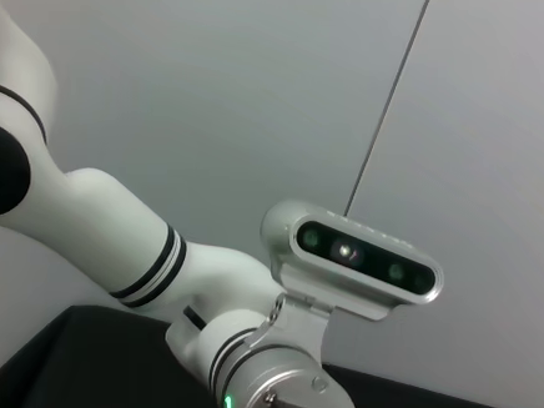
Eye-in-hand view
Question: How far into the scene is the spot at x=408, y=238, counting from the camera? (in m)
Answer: 0.775

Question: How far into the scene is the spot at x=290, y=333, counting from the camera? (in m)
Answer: 0.411

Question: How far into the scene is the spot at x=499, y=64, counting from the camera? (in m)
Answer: 0.682

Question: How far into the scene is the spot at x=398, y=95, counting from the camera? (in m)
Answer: 0.704

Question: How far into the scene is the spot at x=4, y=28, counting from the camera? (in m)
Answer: 0.413

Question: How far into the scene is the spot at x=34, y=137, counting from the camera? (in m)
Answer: 0.396

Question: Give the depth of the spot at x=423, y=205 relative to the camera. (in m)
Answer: 0.755

